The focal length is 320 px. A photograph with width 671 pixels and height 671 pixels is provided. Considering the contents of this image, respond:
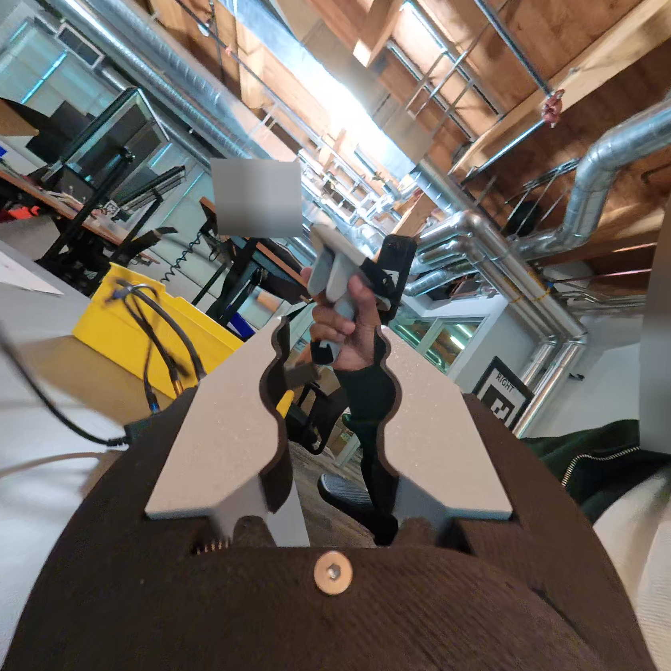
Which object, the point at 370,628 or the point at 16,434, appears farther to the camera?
the point at 16,434

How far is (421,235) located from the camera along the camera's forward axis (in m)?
3.174

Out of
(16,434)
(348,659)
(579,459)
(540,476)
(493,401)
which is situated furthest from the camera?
(493,401)

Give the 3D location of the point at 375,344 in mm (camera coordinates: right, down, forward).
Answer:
(17, 5, 136)

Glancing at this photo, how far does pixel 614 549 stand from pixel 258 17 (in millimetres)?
3317

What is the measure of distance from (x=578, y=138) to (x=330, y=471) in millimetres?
3785

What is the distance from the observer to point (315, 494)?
105.09 inches

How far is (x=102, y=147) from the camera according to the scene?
1.037m

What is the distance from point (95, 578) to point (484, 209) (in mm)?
3733

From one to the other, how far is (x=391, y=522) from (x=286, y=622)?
1.472 ft

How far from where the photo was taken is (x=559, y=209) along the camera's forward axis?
10.117 ft

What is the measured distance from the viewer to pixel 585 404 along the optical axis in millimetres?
2593

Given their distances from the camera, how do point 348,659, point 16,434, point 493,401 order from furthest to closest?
point 493,401 → point 16,434 → point 348,659

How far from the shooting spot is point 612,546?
0.814ft

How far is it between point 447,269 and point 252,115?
132.86 inches

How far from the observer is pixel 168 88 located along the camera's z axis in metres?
4.867

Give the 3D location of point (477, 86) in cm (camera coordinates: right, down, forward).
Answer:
(112.5, -193.5, 263.9)

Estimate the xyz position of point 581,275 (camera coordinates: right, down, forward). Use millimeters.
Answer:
(2536, -599, 3314)

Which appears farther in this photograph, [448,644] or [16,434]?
[16,434]

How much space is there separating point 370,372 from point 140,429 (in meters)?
0.239

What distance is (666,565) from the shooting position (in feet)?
0.695

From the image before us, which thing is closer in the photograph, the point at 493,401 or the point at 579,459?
the point at 579,459

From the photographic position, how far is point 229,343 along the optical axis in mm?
617
